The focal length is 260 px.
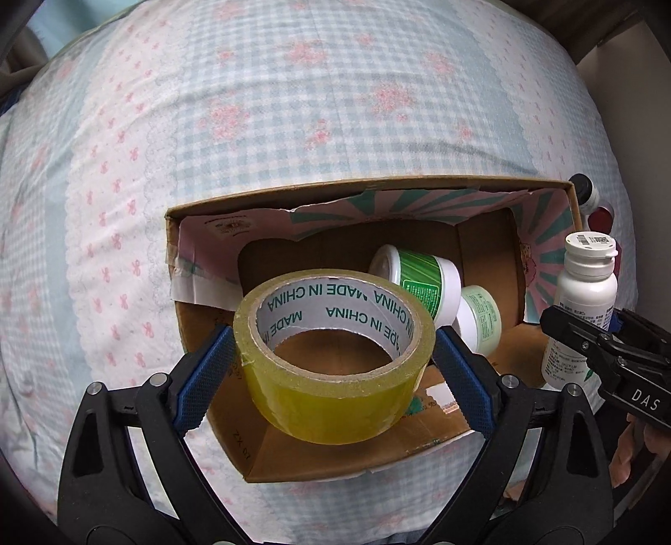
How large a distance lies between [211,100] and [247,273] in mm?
179

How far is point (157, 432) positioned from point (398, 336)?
0.389 ft

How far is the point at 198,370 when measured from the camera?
0.251 feet

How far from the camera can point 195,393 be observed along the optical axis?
71 millimetres

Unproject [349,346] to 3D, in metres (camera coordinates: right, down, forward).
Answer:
(0.012, 0.078, 0.215)

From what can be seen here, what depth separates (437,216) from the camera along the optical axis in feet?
0.68

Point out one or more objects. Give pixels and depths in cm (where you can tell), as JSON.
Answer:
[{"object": "bottle", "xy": [587, 294]}, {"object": "yellow tape roll", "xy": [336, 377]}, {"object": "open cardboard box", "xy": [294, 193], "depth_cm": 12.2}]

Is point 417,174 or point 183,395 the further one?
point 417,174

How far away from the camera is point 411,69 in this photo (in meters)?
0.23

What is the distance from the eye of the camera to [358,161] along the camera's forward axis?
22.2 cm

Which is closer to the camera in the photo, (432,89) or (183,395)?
(183,395)

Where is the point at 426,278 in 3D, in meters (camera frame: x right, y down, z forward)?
(0.061, 0.015, 0.167)

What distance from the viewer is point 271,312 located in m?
0.13

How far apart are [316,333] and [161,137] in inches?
9.67

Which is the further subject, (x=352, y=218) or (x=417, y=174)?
(x=417, y=174)

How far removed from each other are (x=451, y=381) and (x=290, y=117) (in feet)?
0.78

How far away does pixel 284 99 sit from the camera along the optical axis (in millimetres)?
214

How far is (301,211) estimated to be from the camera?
0.13 m
